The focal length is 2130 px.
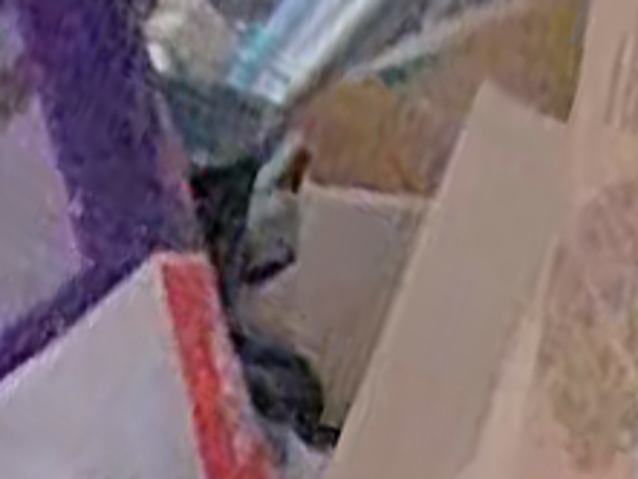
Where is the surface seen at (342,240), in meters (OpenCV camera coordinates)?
(0.017, 0.001, 1.551)

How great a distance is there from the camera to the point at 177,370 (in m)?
1.014

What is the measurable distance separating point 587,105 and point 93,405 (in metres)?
0.295

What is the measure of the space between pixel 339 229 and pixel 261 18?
0.509 metres

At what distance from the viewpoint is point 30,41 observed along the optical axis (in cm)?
104.0

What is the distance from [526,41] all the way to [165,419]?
41.4 cm

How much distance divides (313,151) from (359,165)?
0.051 meters

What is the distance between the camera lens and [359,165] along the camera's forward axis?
4.963ft

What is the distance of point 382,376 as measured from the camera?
156.0 centimetres

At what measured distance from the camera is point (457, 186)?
56.15 inches

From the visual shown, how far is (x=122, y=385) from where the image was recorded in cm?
100.7

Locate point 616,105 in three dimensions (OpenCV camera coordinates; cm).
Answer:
(14.7, -6.6, 104.8)

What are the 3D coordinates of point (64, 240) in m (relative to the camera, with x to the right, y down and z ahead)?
(-0.122, 0.001, 1.021)

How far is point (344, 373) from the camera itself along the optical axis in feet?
5.207

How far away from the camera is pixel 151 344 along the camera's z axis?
1.009 meters

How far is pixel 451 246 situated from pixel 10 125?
50.8 centimetres

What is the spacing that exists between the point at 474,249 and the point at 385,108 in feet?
0.381

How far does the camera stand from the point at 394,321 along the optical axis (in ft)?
5.008
